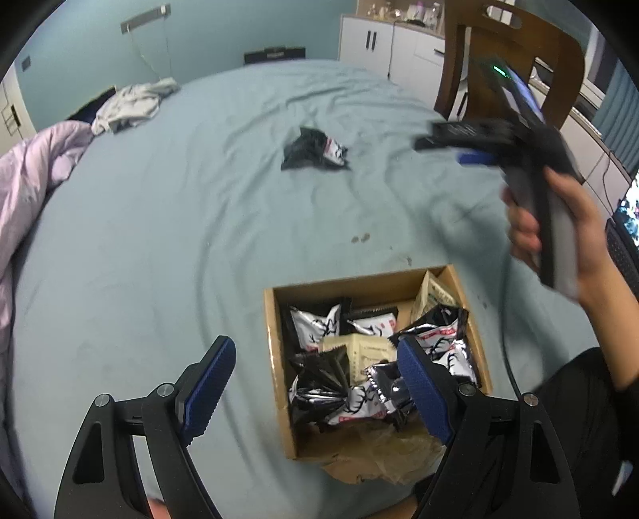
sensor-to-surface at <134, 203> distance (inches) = 12.4
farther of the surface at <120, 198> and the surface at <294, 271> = surface at <120, 198>
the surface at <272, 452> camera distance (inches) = 7.2
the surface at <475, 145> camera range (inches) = 6.1
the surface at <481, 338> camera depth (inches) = 9.7
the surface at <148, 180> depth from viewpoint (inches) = 13.4
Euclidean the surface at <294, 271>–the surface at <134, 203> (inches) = 11.8
